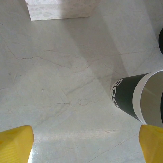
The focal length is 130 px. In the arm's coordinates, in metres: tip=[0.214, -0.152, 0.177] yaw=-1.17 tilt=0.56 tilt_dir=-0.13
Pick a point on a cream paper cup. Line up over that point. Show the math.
Cream paper cup: at (149, 102)
Going straight down, the gripper lands at: (58, 102)
Gap right in the image ≈ 0.097 m
Gap up in the image ≈ 0.011 m
Image right, in the arm's axes = (cos(yaw), sin(yaw)) = (cos(-1.17), sin(-1.17)) = (0.390, -0.921)
Image up, in the arm's axes = (-sin(yaw), cos(yaw)) = (0.921, 0.390)
Move = gap right × image right + gap up × image up = 0.097 × (0.390, -0.921) + 0.011 × (0.921, 0.390) = (0.048, -0.085) m
New position = tip + move = (0.214, -0.152) + (0.048, -0.085) = (0.262, -0.237) m
Length of the move = √(0.048² + (-0.085)²) = 0.098 m
Lined up already (within 0.02 m)? 0.098 ≥ 0.02, so no
